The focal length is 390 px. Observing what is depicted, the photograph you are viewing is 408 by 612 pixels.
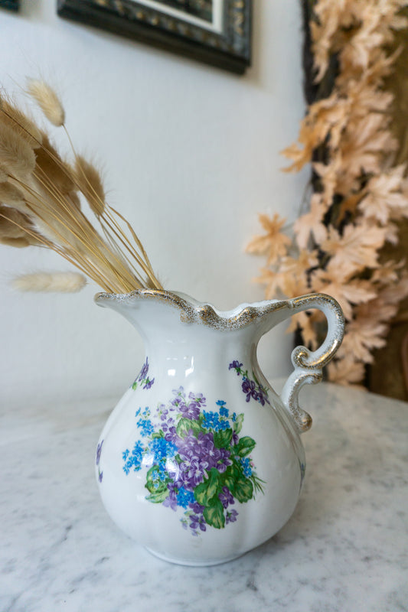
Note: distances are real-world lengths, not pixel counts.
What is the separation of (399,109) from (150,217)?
0.77m

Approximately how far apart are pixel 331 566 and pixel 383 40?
998 millimetres

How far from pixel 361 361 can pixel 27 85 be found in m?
0.90

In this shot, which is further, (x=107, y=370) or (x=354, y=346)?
(x=354, y=346)

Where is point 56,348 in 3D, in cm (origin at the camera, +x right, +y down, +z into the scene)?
(-25, 7, 66)

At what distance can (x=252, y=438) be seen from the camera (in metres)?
0.31

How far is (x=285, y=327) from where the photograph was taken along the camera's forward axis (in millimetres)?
950

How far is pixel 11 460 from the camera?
19.3 inches

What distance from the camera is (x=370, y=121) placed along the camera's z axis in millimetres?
849

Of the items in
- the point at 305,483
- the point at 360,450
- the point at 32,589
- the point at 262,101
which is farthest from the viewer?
the point at 262,101

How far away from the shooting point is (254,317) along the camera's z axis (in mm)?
314

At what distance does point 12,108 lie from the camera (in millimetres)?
294

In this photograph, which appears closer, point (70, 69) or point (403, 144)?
point (70, 69)

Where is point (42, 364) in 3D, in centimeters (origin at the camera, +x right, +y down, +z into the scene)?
(-27, 10, 65)

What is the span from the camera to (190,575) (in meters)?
0.31

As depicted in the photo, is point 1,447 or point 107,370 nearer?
point 1,447

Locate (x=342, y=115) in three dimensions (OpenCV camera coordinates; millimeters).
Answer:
(301, -414, 836)

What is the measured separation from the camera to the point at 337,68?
94 centimetres

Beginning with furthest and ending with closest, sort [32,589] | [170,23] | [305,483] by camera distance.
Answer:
[170,23] → [305,483] → [32,589]

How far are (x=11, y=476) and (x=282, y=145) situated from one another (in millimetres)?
852

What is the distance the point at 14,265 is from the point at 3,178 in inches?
14.0

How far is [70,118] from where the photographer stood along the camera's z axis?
643mm

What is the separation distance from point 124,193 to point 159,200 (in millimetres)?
71
